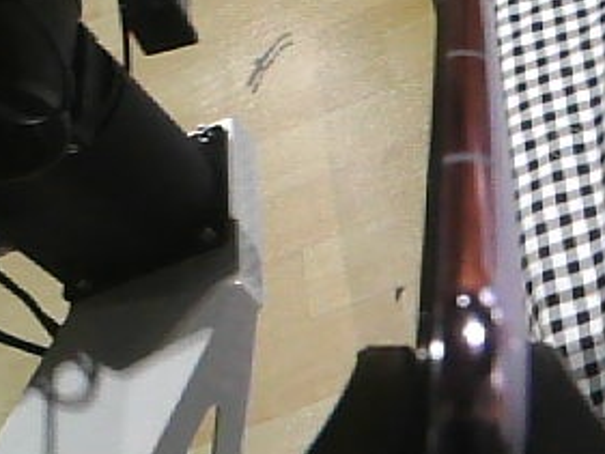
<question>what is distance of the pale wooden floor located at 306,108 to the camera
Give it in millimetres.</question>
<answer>The pale wooden floor located at 306,108 sits about 1775 mm away.</answer>
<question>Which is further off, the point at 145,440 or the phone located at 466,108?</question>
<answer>the point at 145,440</answer>
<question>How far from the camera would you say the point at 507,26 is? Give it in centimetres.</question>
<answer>Maybe 86.5 cm.</answer>
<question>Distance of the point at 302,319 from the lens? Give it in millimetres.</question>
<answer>1540 mm or so.</answer>
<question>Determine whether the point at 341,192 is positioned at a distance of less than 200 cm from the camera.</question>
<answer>yes</answer>
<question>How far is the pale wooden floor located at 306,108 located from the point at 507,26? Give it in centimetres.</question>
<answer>I get 92.5 cm.</answer>
